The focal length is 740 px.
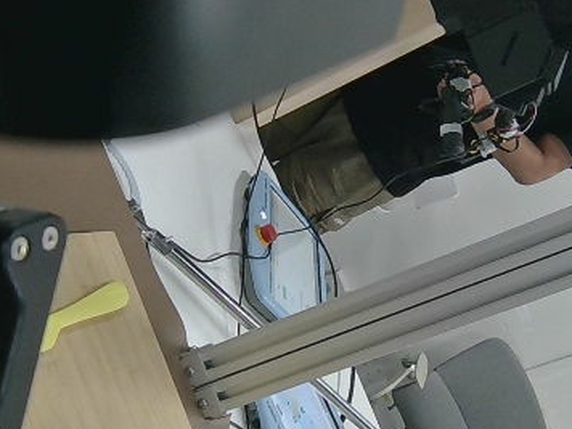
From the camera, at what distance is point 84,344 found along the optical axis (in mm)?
576

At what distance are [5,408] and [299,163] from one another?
156.5 cm

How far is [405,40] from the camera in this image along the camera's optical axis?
125.2 centimetres

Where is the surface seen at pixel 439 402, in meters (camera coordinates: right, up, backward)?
(0.495, -0.607, -2.337)

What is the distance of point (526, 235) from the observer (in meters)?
0.588

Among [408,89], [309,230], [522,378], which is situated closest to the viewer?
[309,230]

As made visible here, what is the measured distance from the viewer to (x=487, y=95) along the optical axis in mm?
1451

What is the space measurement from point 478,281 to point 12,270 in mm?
493

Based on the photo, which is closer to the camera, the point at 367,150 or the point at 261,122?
the point at 261,122

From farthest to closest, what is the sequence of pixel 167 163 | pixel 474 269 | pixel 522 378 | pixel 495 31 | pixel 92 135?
1. pixel 522 378
2. pixel 495 31
3. pixel 167 163
4. pixel 474 269
5. pixel 92 135

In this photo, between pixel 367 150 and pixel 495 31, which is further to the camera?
pixel 367 150

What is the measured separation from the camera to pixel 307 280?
126.8 cm

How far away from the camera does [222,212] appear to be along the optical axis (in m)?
1.163

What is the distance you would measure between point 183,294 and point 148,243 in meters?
0.081

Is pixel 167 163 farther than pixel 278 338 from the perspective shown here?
Yes

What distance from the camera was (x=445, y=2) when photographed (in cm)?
121.2

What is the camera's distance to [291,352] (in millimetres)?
659

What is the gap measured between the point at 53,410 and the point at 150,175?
1.734ft

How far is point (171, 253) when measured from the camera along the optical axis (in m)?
0.939

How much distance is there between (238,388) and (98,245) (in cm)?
17.9

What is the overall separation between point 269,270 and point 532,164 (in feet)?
2.566

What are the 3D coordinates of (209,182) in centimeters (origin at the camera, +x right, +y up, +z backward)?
(-11.7, 4.9, -116.5)

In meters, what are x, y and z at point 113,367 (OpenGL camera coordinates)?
(-0.136, -0.121, -0.594)
